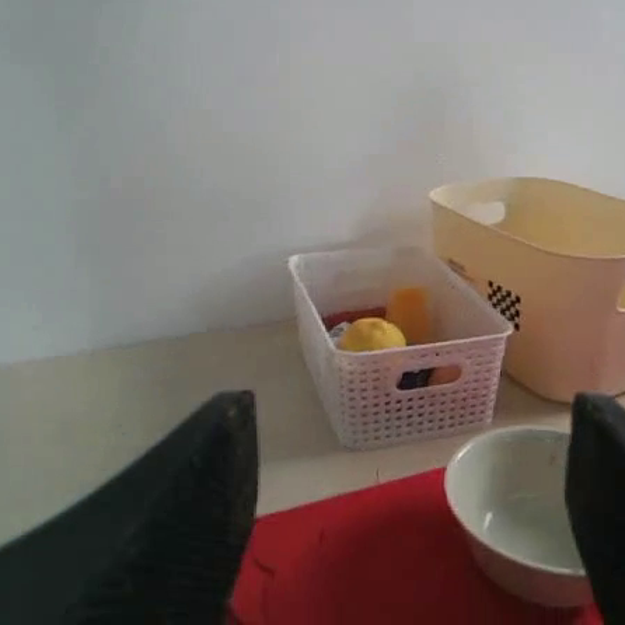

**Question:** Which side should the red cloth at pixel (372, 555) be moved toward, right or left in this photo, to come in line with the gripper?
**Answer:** right

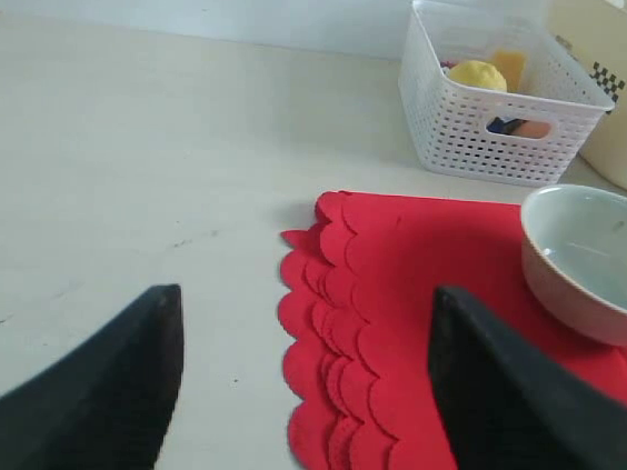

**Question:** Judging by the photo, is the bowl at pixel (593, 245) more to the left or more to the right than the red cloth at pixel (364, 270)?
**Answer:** right

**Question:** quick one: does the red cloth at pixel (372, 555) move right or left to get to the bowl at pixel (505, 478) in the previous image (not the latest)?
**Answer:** right

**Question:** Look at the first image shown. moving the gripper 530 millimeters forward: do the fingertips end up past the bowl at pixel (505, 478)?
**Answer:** yes

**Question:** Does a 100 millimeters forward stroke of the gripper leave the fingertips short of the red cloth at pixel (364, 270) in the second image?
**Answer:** yes

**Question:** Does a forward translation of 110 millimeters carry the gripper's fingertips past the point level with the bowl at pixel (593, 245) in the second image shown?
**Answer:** no

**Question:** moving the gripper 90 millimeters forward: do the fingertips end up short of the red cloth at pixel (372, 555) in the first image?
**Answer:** yes

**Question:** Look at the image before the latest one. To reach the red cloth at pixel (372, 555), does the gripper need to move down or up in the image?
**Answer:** down

